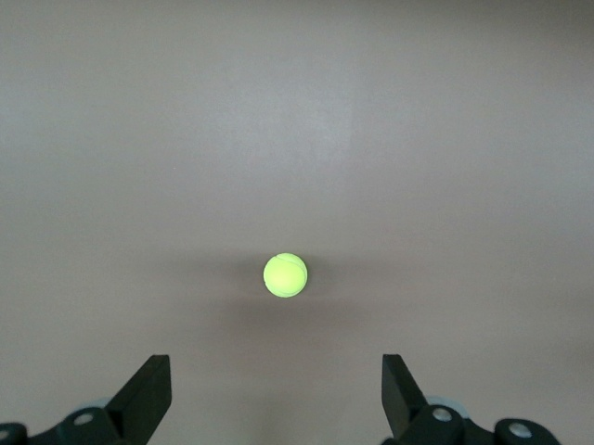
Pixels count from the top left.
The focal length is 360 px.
1. What's the camera depth reading for the fuzzy yellow-green tennis ball?
Options: 117 mm | 496 mm | 1022 mm | 241 mm
496 mm
2. how wide would u say the fuzzy yellow-green tennis ball is
Options: 60 mm | 28 mm
60 mm
